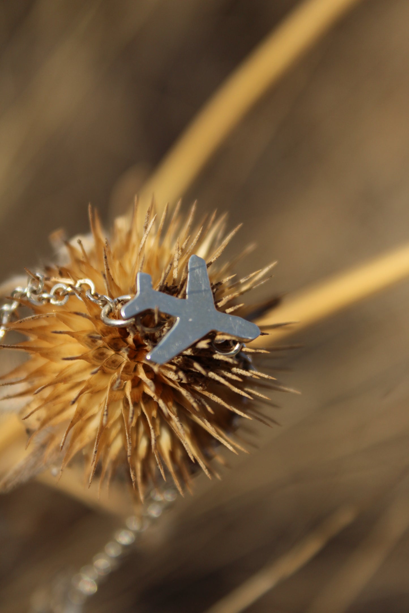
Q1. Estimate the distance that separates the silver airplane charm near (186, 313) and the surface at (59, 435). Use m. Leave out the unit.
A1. 0.024

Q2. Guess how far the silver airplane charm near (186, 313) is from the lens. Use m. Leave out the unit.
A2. 0.059

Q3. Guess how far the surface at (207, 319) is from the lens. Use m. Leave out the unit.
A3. 0.060

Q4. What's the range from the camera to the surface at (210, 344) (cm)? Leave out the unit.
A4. 6.2

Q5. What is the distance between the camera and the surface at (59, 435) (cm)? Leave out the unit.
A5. 6.9

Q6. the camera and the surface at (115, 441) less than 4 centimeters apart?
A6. no

